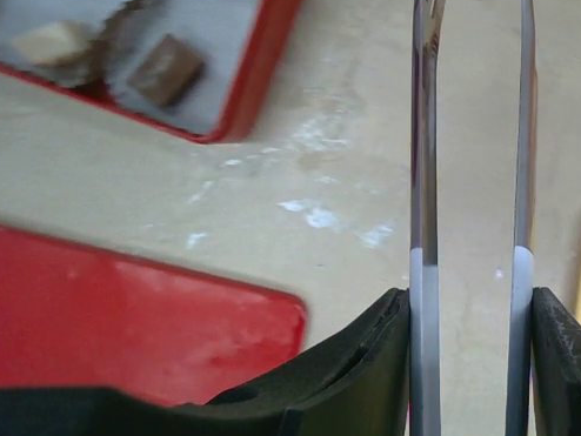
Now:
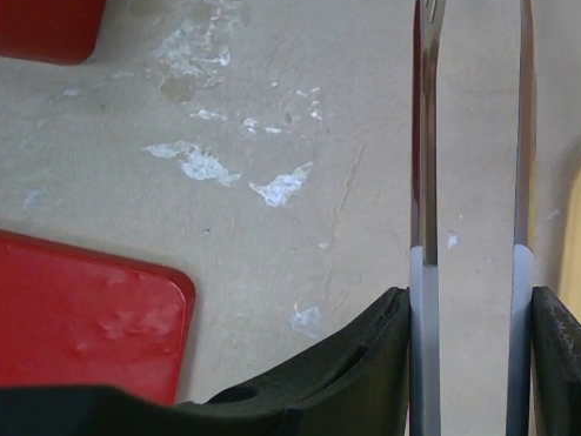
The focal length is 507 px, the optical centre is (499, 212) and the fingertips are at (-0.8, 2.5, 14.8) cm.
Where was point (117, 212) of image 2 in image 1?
[255, 251]
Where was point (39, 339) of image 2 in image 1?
[186, 346]
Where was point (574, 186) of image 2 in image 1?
out of view
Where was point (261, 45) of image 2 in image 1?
[372, 130]
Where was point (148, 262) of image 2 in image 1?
[273, 289]
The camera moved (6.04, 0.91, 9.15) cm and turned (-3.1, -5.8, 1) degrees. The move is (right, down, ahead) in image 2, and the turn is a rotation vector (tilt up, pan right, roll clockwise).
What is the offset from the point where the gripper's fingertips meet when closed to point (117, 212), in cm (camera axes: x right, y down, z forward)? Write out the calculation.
Match in image 1: (255, 251)
Lens distortion: small
Corrected for the turn = (255, 251) rotated by (3.1, 5.8, -1) degrees = (316, 226)
Parallax in x = 316 - 117 = 199 px
Pixels from centre = 316 - 499 = -183 px
Depth = (focal length * move right - pixels from centre * move ahead) / parallax = (507 * 6.04 - (-183) * 9.15) / 199 = (3062.28 - (-1674.45)) / 199 = 4736.73 / 199 = 23.8 cm
Right of the camera ≈ -18.2 cm
Down from the camera ≈ 0.0 cm
Offset = (right, down, depth) - fingertips = (-18.2, 0.0, 23.8) - (-0.8, 2.5, 14.8) = (-17.4, -2.5, 9.0) cm
Between the fingers? no
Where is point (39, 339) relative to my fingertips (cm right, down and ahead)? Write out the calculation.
Match in image 1: (186, 346)
Lens distortion: small
Corrected for the turn = (186, 346) rotated by (3.1, 5.8, -1) degrees = (258, 315)
Parallax in x = 258 - 39 = 219 px
Pixels from centre = 258 - 499 = -241 px
Depth = (focal length * move right - pixels from centre * move ahead) / parallax = (507 * 6.04 - (-241) * 9.15) / 219 = (3062.28 - (-2205.15)) / 219 = 5267.43 / 219 = 24.1 cm
Right of the camera ≈ -22.2 cm
Down from the camera ≈ 6.1 cm
Offset = (right, down, depth) - fingertips = (-22.2, 6.1, 24.1) - (-0.8, 2.5, 14.8) = (-21.4, 3.6, 9.3) cm
Between the fingers? no
